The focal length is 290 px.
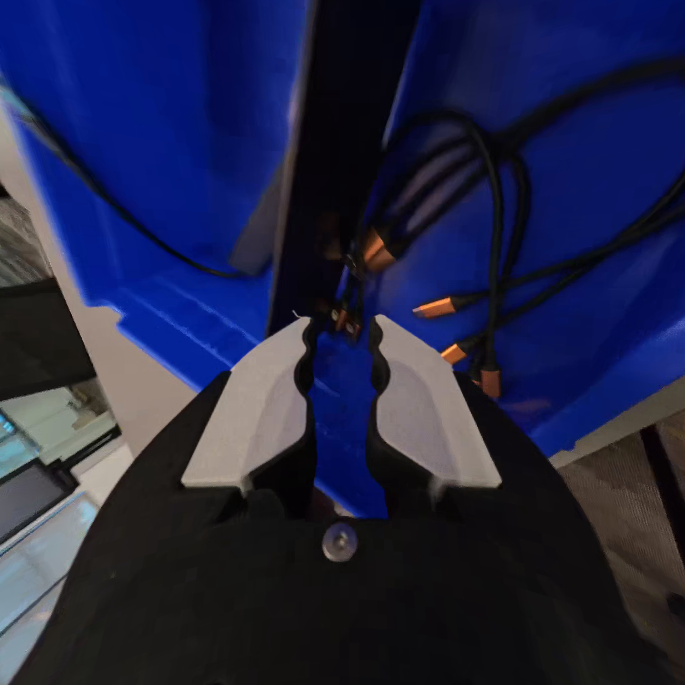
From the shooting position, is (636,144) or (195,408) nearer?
(195,408)

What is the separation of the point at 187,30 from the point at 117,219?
0.12 metres

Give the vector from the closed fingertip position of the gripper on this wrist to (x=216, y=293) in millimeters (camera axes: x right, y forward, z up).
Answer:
(-102, 89, 29)

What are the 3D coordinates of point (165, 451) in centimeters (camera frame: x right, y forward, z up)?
(-4.2, 6.8, -2.6)

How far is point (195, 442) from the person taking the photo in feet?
0.23

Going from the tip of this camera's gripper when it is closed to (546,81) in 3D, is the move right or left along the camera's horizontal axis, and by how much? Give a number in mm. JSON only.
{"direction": "right", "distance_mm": 80}

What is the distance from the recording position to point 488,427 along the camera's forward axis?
0.07 metres

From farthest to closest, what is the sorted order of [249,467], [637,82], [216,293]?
[216,293], [637,82], [249,467]

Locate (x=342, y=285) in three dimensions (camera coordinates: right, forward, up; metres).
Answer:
(0.000, 0.204, 0.040)

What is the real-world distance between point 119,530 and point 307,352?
6.4cm

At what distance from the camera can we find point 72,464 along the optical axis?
4.111 feet

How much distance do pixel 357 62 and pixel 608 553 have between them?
1.63 meters

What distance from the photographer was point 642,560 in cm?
100.8

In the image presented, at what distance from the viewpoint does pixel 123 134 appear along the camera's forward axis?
0.551 ft

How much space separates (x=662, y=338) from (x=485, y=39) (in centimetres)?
13.2

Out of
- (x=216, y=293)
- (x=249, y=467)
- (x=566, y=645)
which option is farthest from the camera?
(x=216, y=293)

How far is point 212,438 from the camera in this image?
71 mm

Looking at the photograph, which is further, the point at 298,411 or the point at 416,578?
the point at 298,411

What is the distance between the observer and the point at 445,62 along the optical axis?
0.12 meters

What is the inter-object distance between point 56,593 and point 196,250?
517.7 cm

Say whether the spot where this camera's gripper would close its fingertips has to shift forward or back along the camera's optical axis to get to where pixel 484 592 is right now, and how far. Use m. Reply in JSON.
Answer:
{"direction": "back", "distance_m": 0.099}

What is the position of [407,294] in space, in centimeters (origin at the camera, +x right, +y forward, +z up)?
(4.2, 18.6, 3.1)

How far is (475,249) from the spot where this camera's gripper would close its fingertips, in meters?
0.08

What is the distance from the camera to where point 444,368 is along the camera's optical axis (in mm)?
94

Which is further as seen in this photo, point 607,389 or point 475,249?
point 475,249

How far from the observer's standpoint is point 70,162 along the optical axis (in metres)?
0.15

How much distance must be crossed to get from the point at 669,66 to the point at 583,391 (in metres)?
0.11
